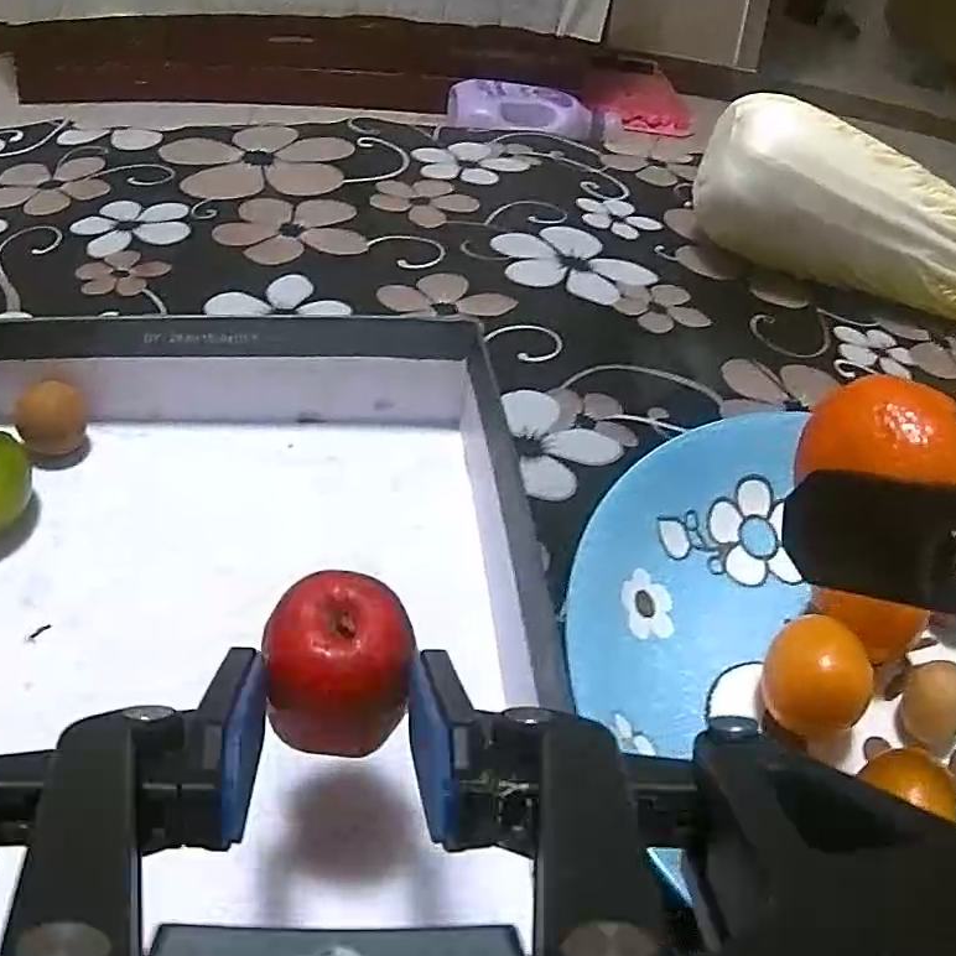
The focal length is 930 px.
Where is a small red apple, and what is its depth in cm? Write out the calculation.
Location: (337, 660)
Edge pixels: (324, 754), (350, 571)
Span in the image = √((350 − 324)² + (754 − 571)²) = 185 px
Real span ≈ 3.3 cm
Distance from the camera = focal length × real span ÷ span in the image = 930 × 3.3 ÷ 185 = 16.6 cm
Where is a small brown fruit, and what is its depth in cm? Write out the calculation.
Location: (48, 415)
Edge pixels: (50, 378), (50, 458)
Span in the image = 458 − 378 = 80 px
Real span ≈ 2.7 cm
Distance from the camera = focal length × real span ÷ span in the image = 930 × 2.7 ÷ 80 = 31.4 cm
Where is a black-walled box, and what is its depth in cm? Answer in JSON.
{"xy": [500, 472], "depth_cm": 26.1}
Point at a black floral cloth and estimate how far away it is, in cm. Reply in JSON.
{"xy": [216, 211], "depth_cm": 44.6}
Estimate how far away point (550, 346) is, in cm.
36.4
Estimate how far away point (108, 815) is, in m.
0.081
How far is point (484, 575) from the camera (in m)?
0.271
